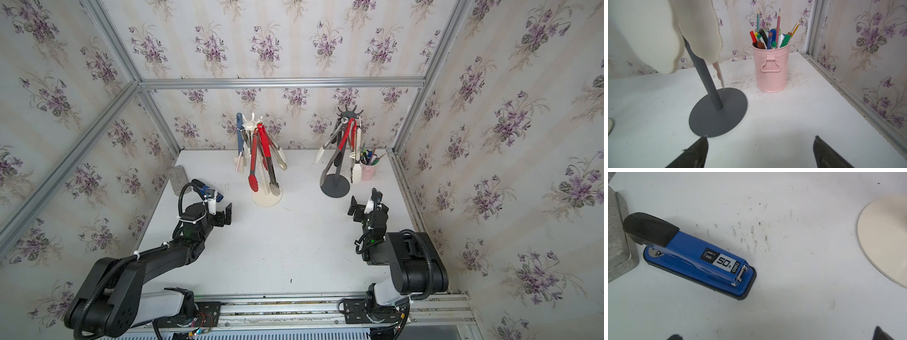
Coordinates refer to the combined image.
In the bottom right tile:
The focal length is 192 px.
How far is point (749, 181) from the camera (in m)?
0.328
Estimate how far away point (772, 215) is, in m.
0.274
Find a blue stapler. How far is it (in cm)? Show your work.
Location: (698, 261)
Opposite edges: (622, 225), (751, 288)
Apparent size = √((751 - 622)² + (288 - 225)²) = 144 px
Actual size ≈ 14.9 cm
Depth = focal length · actual size / apparent size = 192 · 14.9 / 144 = 19.9 cm
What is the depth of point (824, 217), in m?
0.262
